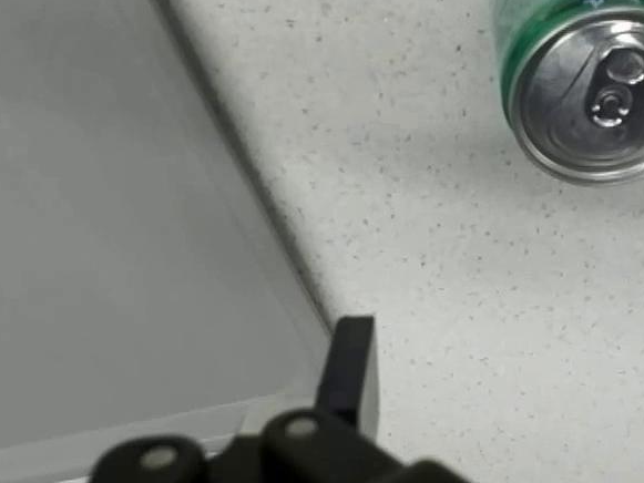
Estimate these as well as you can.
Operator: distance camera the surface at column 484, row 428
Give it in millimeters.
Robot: 452 mm
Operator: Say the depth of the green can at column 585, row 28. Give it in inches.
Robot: 7.7 in
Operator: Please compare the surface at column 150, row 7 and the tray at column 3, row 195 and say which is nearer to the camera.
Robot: the surface at column 150, row 7
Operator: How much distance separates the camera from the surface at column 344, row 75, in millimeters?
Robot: 324 mm
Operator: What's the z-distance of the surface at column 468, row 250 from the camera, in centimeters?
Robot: 37.3 cm
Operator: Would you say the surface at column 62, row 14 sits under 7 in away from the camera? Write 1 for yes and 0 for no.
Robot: 0
